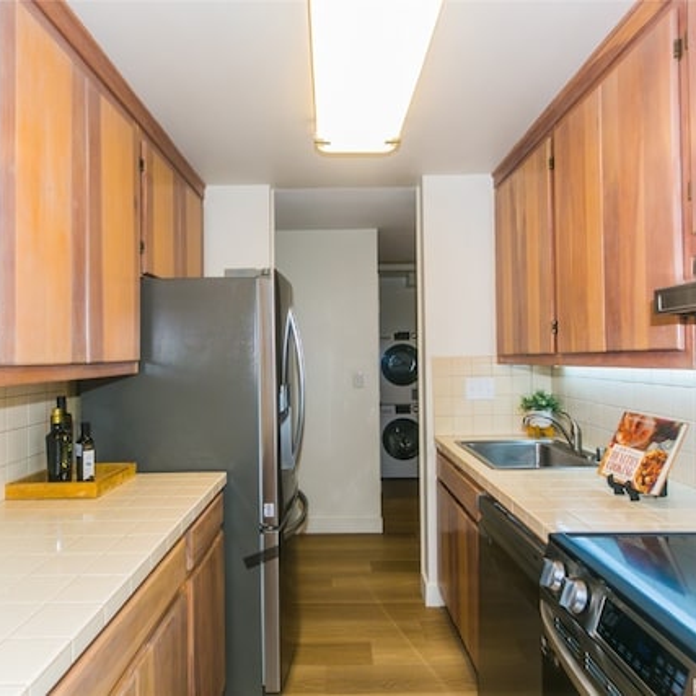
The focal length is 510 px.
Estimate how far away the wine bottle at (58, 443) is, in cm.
176.8
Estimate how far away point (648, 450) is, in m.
1.609
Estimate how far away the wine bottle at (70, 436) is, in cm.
179.3
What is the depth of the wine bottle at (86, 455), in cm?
175.7
